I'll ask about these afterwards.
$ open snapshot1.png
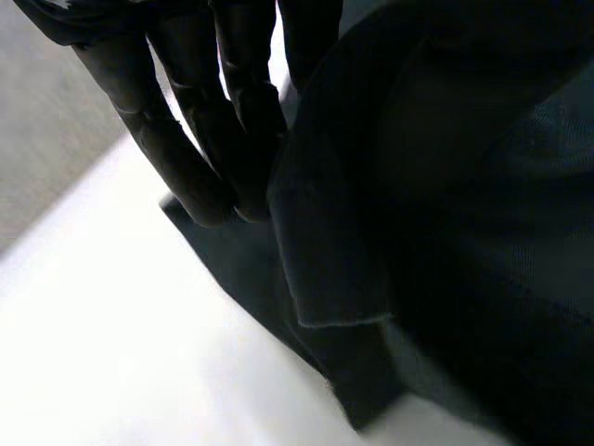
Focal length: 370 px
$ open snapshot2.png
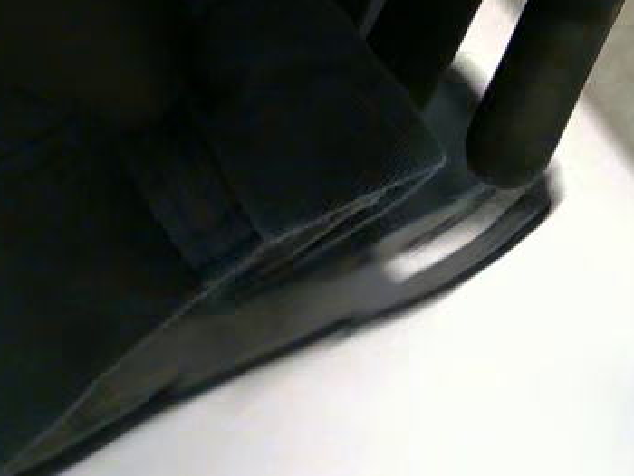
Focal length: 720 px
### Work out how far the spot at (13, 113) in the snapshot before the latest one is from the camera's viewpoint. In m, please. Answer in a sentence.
The range from the camera to the spot at (13, 113) in the snapshot before the latest one is 0.487 m.

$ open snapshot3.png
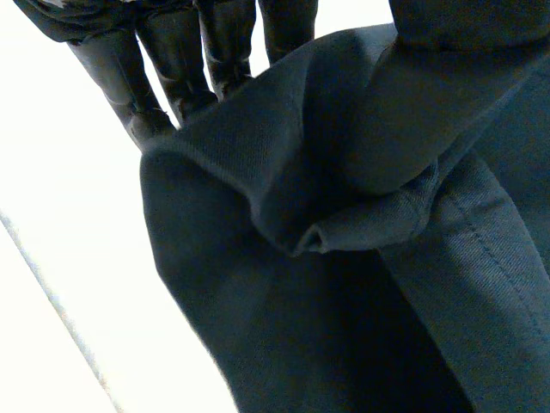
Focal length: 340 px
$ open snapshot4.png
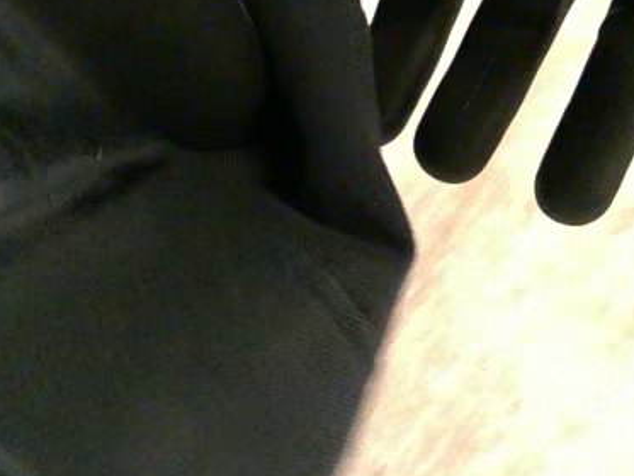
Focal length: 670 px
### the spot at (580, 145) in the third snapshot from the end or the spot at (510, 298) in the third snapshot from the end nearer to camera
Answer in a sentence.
In the depth comparison of the spot at (580, 145) in the third snapshot from the end and the spot at (510, 298) in the third snapshot from the end, the closer one is the spot at (510, 298) in the third snapshot from the end.

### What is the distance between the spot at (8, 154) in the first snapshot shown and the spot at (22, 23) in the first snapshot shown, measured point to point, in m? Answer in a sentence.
Measured in 3D, the distance from the spot at (8, 154) in the first snapshot shown to the spot at (22, 23) in the first snapshot shown is 0.171 m.

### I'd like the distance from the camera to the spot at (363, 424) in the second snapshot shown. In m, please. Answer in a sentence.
The spot at (363, 424) in the second snapshot shown appears at a camera distance of 0.201 m.

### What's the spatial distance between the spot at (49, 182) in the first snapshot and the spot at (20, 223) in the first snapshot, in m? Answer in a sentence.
The estimated distance from the spot at (20, 223) in the first snapshot to the spot at (49, 182) in the first snapshot is 0.074 m.

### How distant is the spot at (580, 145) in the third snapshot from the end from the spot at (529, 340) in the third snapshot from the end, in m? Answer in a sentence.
distance from the spot at (529, 340) in the third snapshot from the end to the spot at (580, 145) in the third snapshot from the end is roughly 0.279 m

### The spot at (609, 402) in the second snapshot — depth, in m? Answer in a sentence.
The range from the camera to the spot at (609, 402) in the second snapshot is 0.306 m.

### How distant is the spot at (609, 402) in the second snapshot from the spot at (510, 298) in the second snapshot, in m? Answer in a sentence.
Between the spot at (510, 298) in the second snapshot and the spot at (609, 402) in the second snapshot, the distance is 0.063 m.

